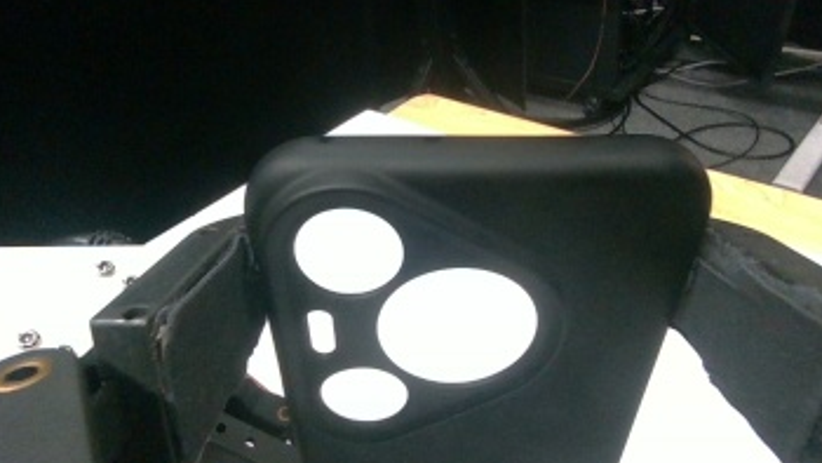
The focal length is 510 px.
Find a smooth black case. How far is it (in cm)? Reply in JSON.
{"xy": [571, 212], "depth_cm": 8.0}
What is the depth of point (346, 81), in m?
1.474
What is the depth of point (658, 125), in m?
1.655
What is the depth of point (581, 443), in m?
0.102
